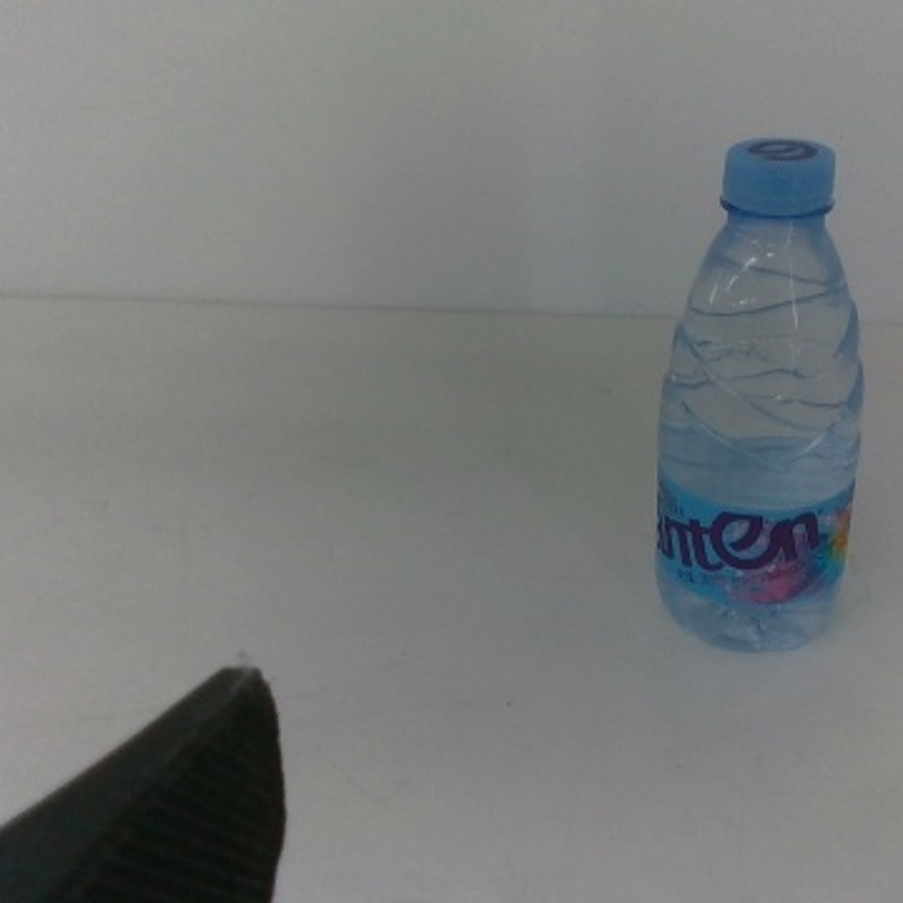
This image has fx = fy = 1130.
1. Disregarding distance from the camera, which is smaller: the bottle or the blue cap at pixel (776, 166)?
The blue cap
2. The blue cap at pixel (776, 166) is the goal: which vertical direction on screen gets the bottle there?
Up
